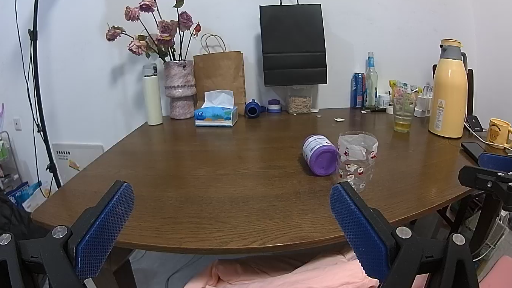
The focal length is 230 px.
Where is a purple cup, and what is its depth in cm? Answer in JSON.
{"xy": [319, 154], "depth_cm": 40.2}
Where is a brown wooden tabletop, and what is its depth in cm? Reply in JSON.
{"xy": [203, 177], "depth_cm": 45.1}
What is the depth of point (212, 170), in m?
0.48
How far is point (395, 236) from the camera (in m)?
0.06
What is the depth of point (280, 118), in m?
0.88
